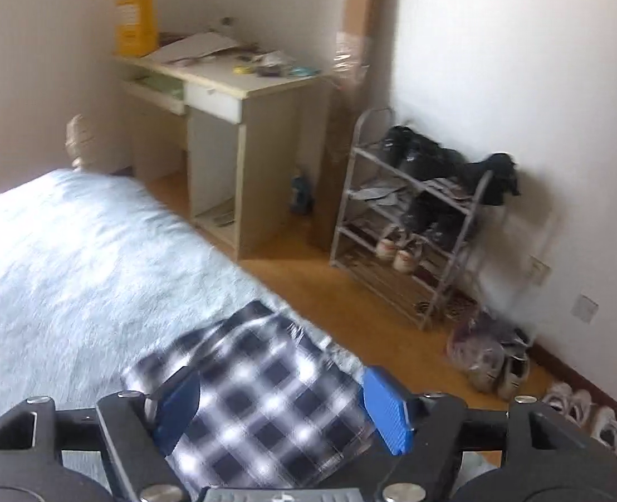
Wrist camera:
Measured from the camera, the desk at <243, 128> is 1.28 meters away.
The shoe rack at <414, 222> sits 1.27 meters from the camera.
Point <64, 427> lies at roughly 0.07 meters from the camera.
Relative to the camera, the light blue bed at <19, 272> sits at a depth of 0.69 meters.
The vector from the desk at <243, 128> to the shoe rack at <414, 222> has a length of 0.62 meters.
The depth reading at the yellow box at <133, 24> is 1.34 meters.
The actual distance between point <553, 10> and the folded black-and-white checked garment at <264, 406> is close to 1.22 meters.
